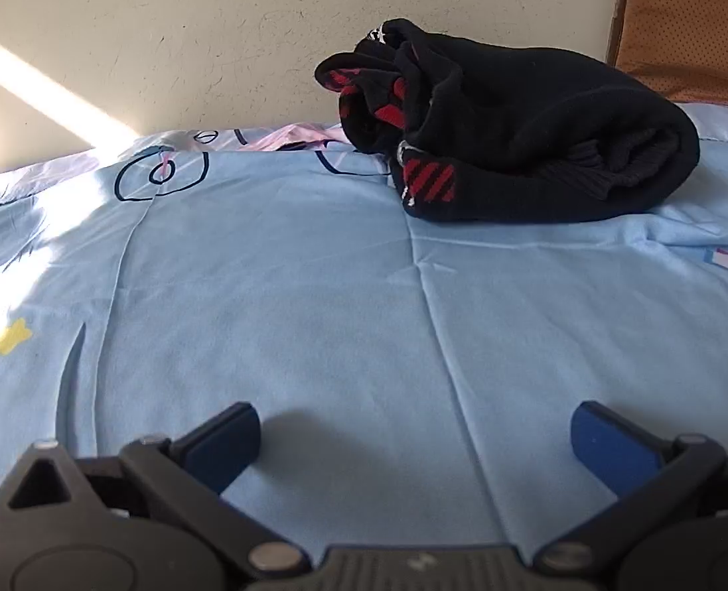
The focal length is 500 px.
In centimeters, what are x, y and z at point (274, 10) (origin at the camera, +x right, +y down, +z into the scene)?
(-8.3, -24.1, 36.7)

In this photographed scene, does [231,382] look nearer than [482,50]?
Yes

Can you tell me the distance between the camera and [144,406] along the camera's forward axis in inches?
6.38

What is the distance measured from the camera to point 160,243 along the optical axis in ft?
0.847

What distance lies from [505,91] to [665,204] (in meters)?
0.114

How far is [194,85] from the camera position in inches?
15.76

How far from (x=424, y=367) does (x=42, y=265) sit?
0.237m

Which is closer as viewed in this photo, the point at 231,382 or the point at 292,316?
the point at 231,382

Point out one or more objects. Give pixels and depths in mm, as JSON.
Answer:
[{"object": "cream wall", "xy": [211, 4], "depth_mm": 357}, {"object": "brown cushion", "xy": [727, 11], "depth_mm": 339}, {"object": "light blue bed sheet", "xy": [342, 302], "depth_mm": 202}]

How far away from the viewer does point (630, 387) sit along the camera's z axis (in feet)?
0.496

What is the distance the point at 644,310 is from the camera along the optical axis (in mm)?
181

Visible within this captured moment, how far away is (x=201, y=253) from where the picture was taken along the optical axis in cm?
24.5

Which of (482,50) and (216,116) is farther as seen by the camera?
(216,116)

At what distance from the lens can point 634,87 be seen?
224 millimetres

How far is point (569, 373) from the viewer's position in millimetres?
160

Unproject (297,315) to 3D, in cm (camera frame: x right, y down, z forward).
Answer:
(-2.7, 0.8, 19.8)

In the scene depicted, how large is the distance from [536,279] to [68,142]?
0.451 metres

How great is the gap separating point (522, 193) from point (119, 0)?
38.3cm
